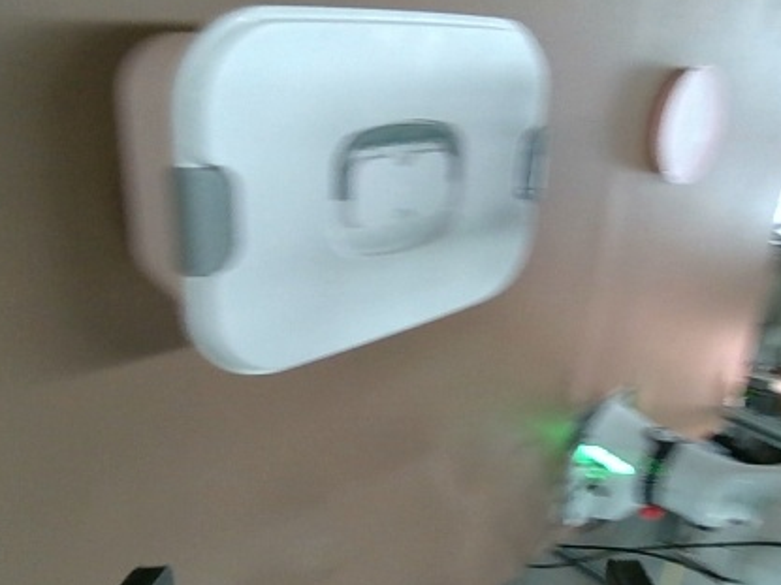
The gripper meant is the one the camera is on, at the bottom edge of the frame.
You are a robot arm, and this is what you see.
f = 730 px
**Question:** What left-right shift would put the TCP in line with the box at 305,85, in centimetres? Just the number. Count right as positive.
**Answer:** -7.4

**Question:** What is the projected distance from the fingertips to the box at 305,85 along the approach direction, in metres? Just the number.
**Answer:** 0.301

